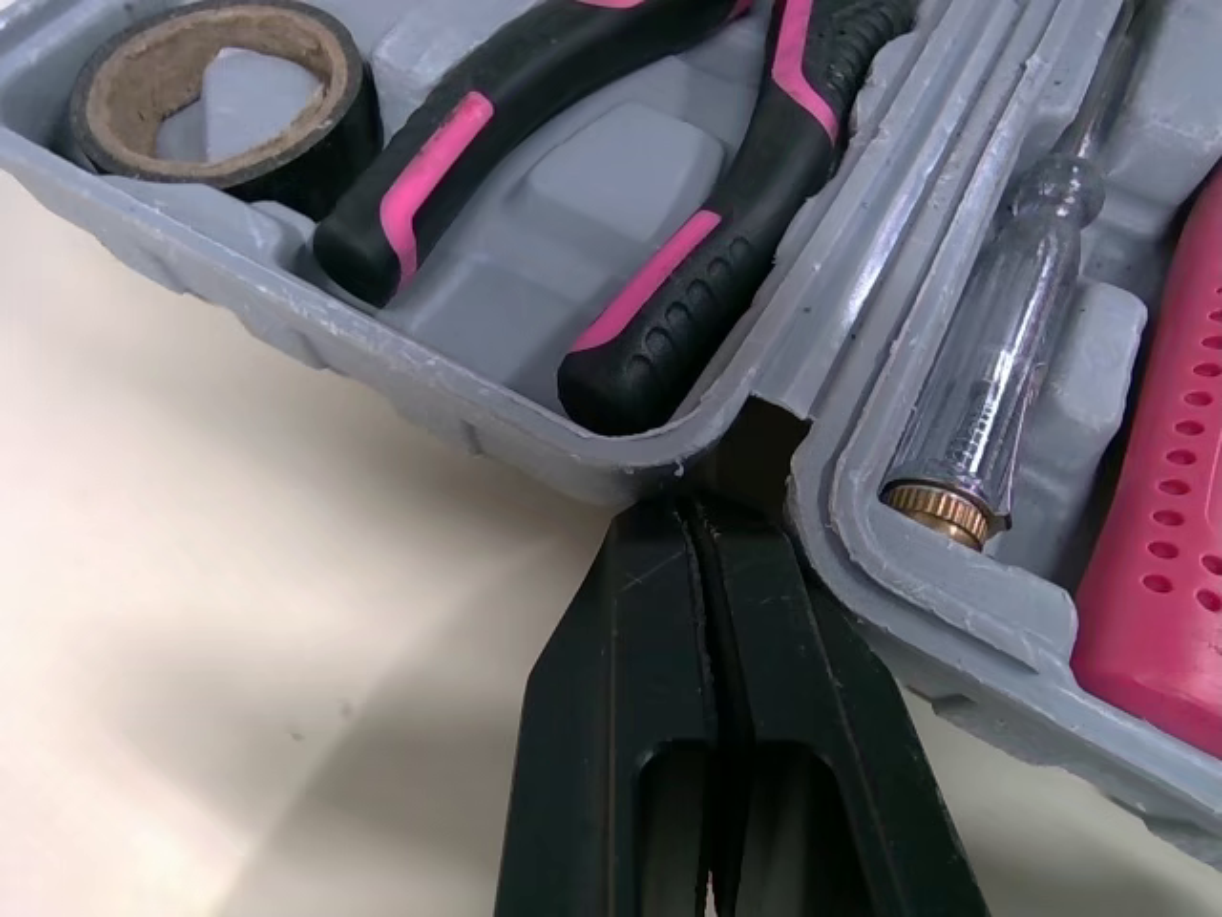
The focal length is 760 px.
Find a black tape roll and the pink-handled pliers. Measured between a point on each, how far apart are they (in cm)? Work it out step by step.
Black tape roll: pixel (327, 117), depth ≈ 10.6 cm
Pink-handled pliers: pixel (629, 289), depth ≈ 9.4 cm
Gap across the image ≈ 5.1 cm
Depth gap = 10.6 - 9.4 = 1.2 cm
Straight-line distance = √(gap across the image² + depth gap²) = √(5.1² + 1.2²) = 5.2 cm
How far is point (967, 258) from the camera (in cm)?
9.3
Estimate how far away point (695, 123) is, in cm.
12.2
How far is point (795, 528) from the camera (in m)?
0.08
